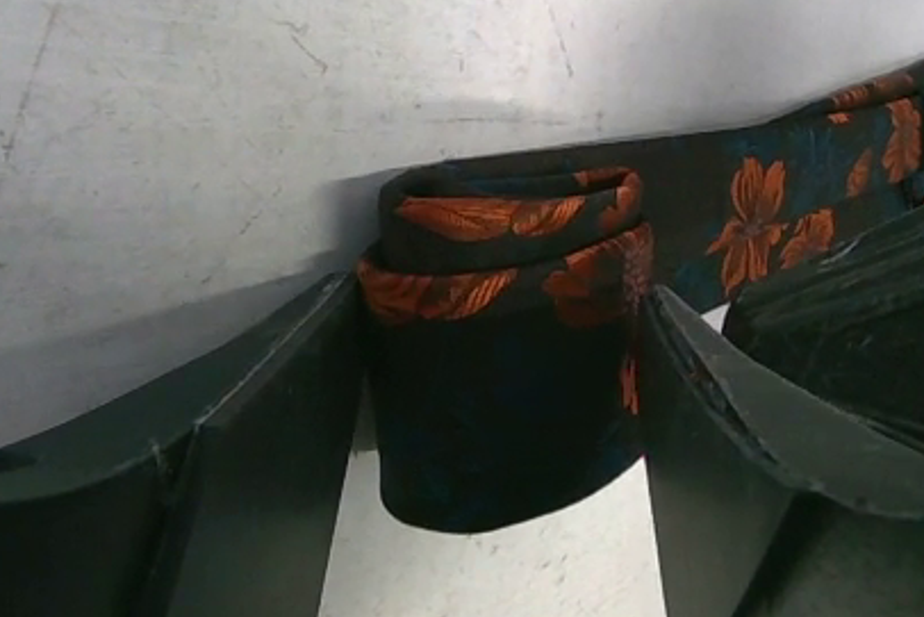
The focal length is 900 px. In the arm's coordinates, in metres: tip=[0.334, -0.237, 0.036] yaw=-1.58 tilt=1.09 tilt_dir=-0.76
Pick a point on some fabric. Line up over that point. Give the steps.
Fabric: at (508, 272)
Going straight down, the gripper lands at: (495, 299)
Offset right in the picture ≈ -0.010 m
Offset up in the picture ≈ 0.009 m
Picture right, in the arm's axes = (cos(yaw), sin(yaw)) = (cos(-1.58), sin(-1.58)) = (-0.009, -1.000)
Picture up, in the arm's axes = (-sin(yaw), cos(yaw)) = (1.000, -0.009)
Move = offset right × picture right + offset up × picture up = -0.010 × (-0.009, -1.000) + 0.009 × (1.000, -0.009) = (0.009, 0.010) m
New position = tip + move = (0.334, -0.237) + (0.009, 0.010) = (0.343, -0.227) m
Length of the move = √(0.009² + 0.010²) = 0.013 m
Lined up before moving (within 0.02 m)? 0.013 < 0.02, so yes
